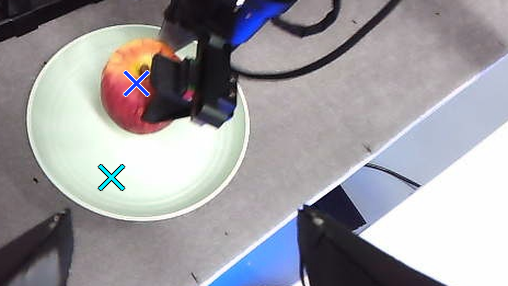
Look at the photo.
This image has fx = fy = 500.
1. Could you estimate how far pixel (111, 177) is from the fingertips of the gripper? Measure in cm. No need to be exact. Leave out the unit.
31
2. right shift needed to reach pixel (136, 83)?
No.
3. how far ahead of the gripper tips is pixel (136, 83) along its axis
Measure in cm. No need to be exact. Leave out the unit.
28
